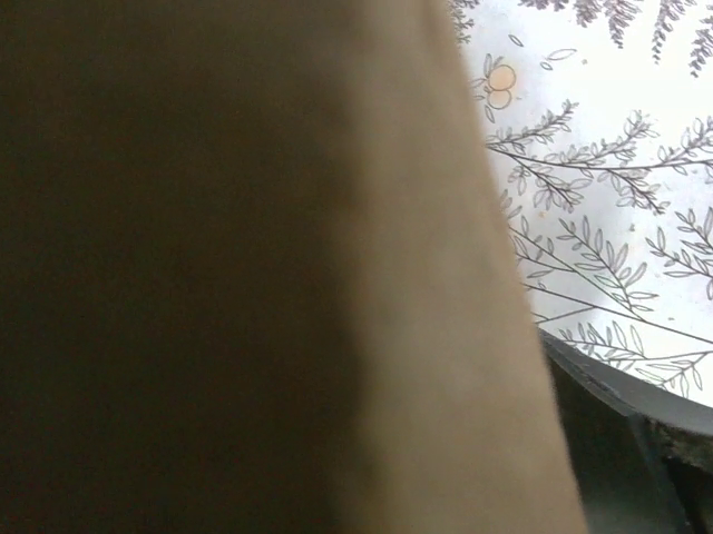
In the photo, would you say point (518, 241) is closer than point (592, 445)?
No

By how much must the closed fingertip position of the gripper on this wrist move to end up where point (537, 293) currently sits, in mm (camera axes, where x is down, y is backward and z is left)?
(-11, -20, -56)

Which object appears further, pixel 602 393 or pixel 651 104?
pixel 651 104

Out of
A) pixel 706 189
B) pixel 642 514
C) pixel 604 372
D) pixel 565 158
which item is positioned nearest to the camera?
pixel 642 514

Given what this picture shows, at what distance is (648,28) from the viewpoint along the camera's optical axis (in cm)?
15.2

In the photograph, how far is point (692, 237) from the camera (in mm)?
145

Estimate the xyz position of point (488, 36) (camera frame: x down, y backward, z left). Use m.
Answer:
(-0.087, -0.179, -0.050)

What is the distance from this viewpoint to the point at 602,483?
8.0cm

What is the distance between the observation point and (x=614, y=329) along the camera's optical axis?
15.6cm

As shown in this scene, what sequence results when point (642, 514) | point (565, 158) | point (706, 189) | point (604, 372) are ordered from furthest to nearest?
point (565, 158)
point (706, 189)
point (604, 372)
point (642, 514)

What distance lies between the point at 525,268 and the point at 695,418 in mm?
106

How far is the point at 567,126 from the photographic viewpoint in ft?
0.539

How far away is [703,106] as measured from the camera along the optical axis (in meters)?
0.144

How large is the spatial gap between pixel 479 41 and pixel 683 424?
15.9cm

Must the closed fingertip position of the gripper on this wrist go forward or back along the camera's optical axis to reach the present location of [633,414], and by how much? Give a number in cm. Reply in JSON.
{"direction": "back", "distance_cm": 7.6}

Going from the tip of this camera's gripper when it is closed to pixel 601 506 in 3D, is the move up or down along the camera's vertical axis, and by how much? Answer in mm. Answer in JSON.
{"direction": "down", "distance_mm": 22}

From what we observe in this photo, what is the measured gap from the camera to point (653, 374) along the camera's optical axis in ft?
0.492

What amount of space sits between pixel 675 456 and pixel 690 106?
5.22 inches

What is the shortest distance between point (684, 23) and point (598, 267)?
82mm

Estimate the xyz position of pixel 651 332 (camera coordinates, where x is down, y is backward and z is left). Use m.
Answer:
(0.021, -0.150, -0.096)

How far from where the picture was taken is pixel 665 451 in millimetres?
61

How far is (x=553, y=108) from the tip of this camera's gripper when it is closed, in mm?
99

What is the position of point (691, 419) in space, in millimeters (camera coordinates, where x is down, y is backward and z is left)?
(23, -68, -50)

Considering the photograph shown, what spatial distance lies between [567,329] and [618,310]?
0.018 meters

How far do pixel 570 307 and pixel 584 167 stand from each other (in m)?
0.049

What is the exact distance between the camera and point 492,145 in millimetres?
178

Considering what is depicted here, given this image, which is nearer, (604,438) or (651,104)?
(604,438)
